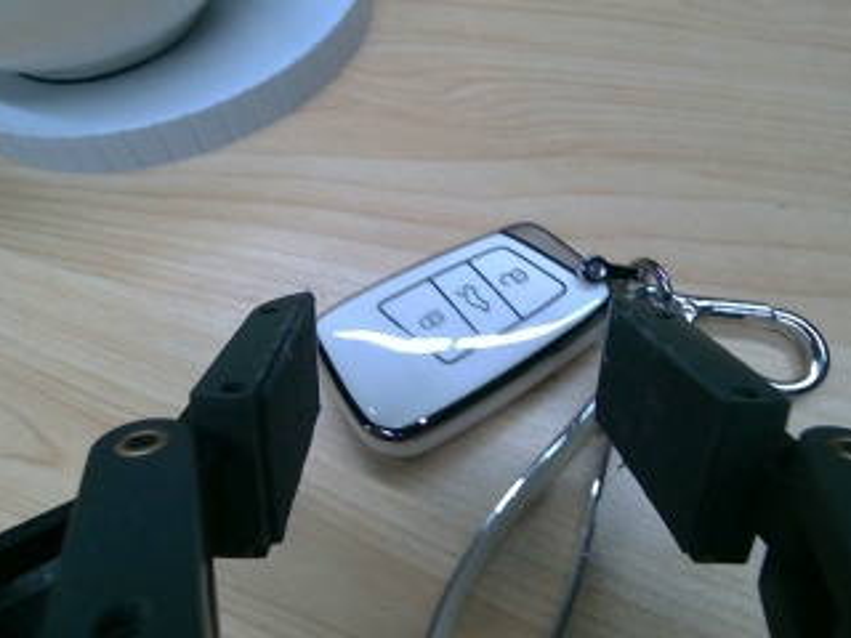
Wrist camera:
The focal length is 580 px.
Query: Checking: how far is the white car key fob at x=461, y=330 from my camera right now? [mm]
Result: 129 mm
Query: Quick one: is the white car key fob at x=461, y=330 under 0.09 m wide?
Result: Yep
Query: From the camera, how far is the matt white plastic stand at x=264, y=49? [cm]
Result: 19.6 cm
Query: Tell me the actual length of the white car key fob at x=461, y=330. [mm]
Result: 60 mm
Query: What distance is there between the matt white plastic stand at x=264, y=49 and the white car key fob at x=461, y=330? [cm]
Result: 13.1 cm
